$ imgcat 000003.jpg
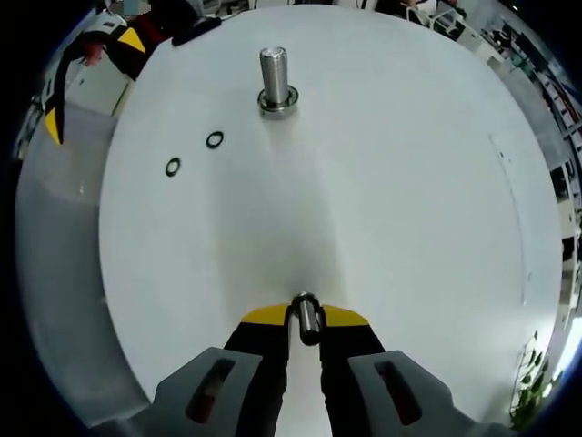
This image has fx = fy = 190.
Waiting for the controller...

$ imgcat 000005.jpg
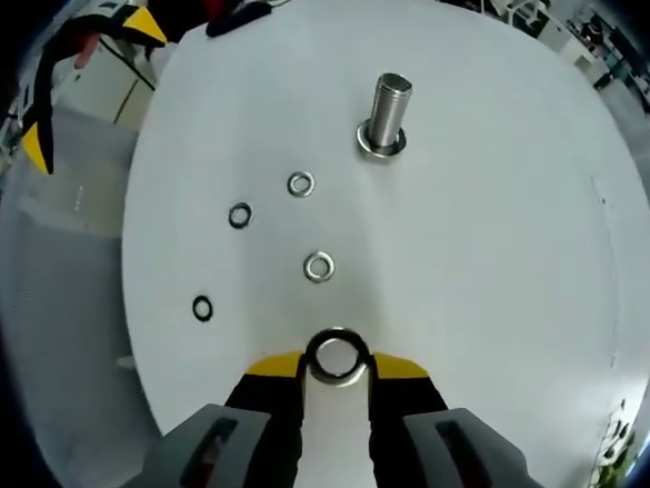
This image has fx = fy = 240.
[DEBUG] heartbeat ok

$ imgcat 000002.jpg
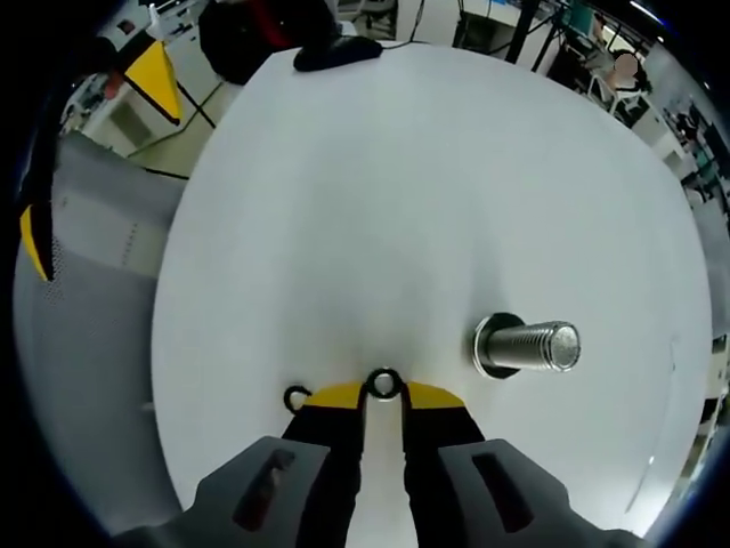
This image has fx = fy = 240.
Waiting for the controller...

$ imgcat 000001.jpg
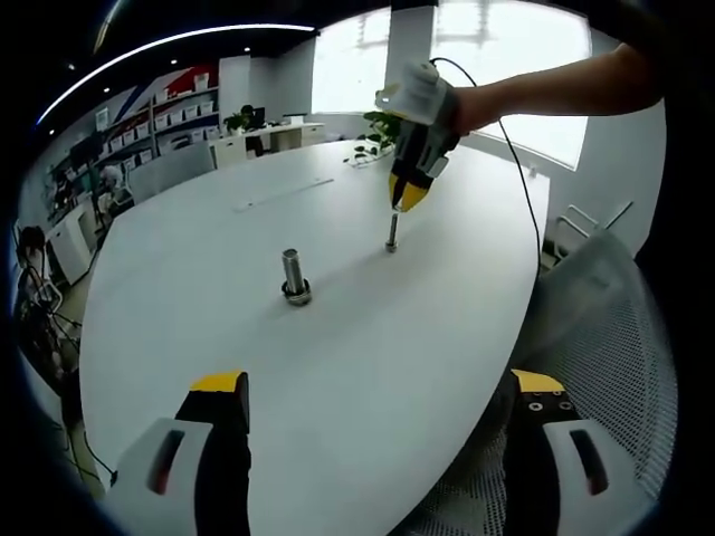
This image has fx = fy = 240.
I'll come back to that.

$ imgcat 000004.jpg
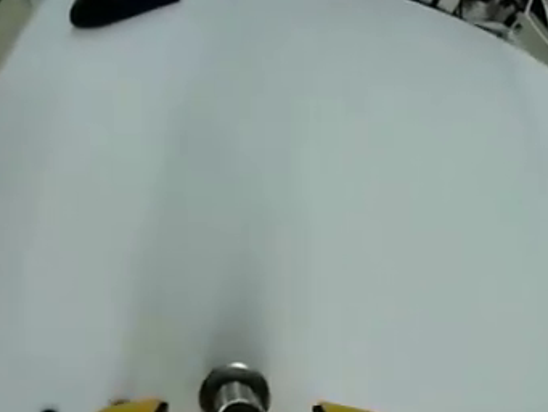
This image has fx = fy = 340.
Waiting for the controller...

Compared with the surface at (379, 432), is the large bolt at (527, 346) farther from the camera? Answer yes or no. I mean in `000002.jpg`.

No

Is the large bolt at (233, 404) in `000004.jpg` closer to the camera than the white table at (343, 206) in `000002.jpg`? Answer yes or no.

Yes

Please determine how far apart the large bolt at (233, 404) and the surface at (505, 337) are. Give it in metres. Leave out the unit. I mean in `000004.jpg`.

0.213

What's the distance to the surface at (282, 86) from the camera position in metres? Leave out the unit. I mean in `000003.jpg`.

0.125

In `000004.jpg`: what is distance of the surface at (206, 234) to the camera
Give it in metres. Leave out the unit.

0.196

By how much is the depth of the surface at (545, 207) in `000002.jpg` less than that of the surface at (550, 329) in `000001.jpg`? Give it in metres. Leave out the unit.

0.087

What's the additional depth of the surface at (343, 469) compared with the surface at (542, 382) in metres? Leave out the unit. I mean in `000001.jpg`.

0.060

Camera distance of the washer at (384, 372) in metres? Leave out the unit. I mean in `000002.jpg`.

0.124

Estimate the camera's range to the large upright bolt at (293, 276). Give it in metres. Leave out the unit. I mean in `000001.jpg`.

0.255

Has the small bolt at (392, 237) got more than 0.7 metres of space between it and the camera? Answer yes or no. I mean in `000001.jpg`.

No

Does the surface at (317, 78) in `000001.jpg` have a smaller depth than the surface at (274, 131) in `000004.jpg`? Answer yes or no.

No

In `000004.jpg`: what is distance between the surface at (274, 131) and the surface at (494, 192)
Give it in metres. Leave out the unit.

0.190

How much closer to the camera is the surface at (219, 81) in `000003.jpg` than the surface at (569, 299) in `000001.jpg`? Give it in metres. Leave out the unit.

0.070

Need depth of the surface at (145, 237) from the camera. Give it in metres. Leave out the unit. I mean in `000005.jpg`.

0.165

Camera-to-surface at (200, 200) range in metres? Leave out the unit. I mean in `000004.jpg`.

0.205

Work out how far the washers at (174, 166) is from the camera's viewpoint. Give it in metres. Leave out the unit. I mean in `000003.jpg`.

0.150

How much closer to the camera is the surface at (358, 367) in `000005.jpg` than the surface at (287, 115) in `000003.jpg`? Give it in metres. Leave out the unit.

0.042

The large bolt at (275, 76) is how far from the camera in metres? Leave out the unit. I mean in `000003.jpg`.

0.113

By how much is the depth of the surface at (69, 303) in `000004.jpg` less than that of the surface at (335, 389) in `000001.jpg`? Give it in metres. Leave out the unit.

0.032

